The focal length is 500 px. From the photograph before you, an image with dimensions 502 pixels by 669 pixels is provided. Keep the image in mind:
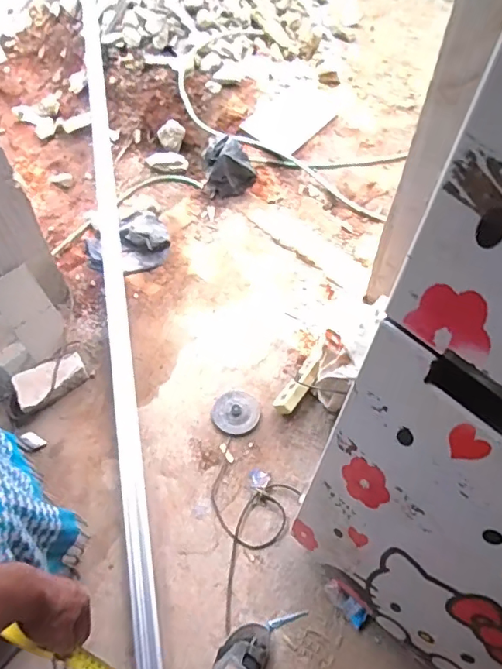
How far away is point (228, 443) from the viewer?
1.423 m

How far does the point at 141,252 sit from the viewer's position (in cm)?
173.8

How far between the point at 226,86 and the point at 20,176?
0.997m

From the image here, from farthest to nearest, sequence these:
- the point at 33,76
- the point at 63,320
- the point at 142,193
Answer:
the point at 33,76, the point at 142,193, the point at 63,320

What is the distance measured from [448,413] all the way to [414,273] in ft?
0.579

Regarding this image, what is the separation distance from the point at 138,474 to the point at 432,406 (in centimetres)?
96.2

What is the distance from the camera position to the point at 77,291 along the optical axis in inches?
65.64

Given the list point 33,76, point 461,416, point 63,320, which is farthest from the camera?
point 33,76

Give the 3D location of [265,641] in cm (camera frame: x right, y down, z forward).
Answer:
(3.2, 67.9, 111.5)

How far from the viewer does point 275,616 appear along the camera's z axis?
3.879ft

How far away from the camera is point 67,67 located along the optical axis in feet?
8.125

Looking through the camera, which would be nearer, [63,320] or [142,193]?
[63,320]

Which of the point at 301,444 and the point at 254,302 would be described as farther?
the point at 254,302

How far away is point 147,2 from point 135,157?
26.46 inches

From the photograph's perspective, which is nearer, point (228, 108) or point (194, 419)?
point (194, 419)

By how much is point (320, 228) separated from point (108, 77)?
121.3 centimetres

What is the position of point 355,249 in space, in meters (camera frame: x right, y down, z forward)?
(0.388, -0.316, 1.877)

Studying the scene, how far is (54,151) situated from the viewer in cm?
231.4

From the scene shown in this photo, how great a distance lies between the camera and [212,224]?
185.4 cm

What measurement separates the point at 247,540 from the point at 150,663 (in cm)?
33.8

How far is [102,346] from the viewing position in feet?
5.188

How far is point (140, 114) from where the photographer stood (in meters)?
2.301

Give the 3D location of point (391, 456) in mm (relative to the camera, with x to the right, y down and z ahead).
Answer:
(192, 166, 687)
